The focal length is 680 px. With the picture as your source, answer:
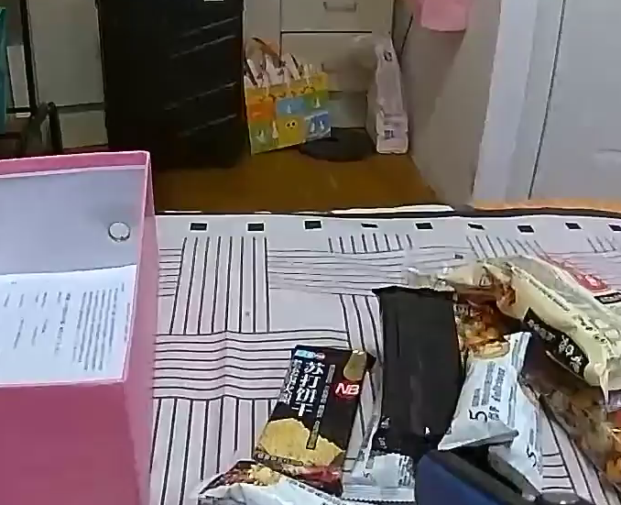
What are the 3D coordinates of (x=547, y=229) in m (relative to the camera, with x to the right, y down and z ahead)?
(0.249, -0.026, 0.687)

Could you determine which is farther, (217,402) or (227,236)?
(227,236)

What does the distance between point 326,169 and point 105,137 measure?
0.634 metres

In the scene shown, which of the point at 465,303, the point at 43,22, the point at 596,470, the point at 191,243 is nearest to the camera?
the point at 596,470

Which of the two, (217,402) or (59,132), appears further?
(59,132)

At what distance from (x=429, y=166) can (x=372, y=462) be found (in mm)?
1525

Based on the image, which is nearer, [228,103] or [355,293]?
[355,293]

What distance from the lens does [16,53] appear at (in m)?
1.656

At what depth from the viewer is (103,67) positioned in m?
1.617

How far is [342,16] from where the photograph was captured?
6.296 ft

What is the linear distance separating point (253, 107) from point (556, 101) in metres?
0.814

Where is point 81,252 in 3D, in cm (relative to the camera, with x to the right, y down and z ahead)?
(-19.6, -0.1, 56.6)

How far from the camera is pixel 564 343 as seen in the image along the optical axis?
43.1cm

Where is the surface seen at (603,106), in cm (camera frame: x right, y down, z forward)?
(68.8, -33.9, 146.7)

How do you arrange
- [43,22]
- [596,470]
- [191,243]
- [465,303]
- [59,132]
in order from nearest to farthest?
[596,470] → [465,303] → [191,243] → [43,22] → [59,132]

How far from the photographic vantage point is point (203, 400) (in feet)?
1.473

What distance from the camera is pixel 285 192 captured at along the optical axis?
1738 millimetres

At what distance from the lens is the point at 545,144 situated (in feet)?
4.956

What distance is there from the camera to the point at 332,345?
0.504 metres

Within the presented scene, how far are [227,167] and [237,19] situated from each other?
407mm

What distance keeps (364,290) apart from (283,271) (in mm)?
73

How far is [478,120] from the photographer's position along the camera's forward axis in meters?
1.517

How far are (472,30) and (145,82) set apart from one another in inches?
31.59
